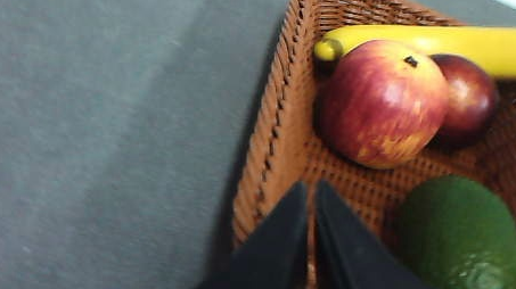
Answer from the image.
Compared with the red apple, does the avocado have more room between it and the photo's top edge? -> Yes.
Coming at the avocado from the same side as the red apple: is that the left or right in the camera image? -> Left.
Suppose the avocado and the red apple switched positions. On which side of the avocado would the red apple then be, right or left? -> Right.
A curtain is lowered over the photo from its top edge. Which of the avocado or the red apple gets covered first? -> The red apple.
